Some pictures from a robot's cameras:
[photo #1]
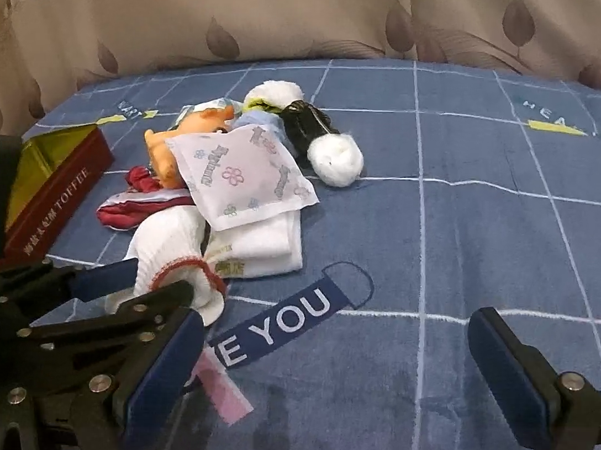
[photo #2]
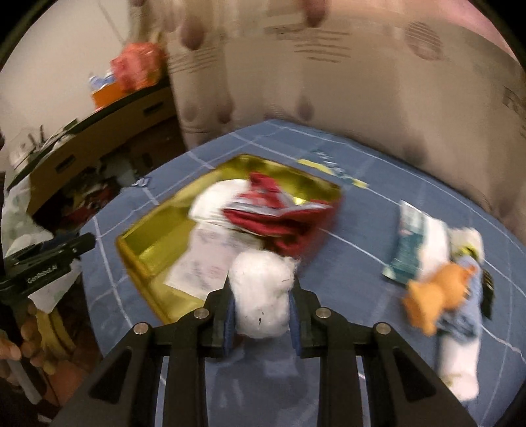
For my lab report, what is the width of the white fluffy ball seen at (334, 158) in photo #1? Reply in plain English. Close to 0.041 m.
